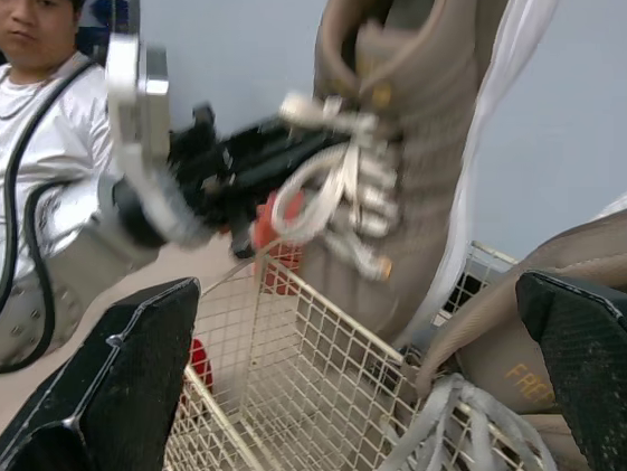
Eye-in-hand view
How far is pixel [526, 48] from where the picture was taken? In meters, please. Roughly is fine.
0.17 m.
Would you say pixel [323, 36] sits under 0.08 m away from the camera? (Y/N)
N.
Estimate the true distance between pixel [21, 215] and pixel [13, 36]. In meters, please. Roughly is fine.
0.86 m.
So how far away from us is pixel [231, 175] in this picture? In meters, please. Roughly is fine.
0.22 m.
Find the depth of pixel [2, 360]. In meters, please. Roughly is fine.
0.24 m.
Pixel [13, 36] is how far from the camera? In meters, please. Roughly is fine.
0.87 m.
